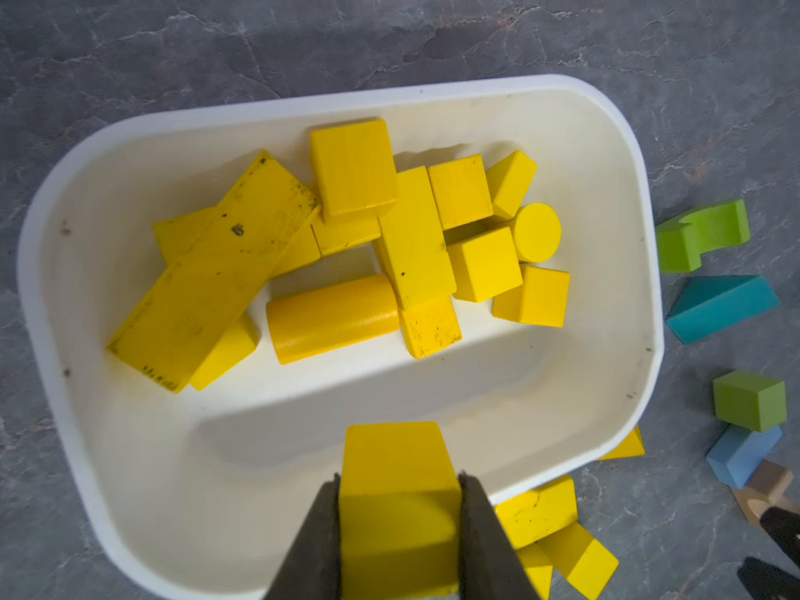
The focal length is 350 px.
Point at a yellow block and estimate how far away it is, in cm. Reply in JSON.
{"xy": [390, 449], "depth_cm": 9.2}
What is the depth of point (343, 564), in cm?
7.9
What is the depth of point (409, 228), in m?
0.168
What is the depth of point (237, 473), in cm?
18.3
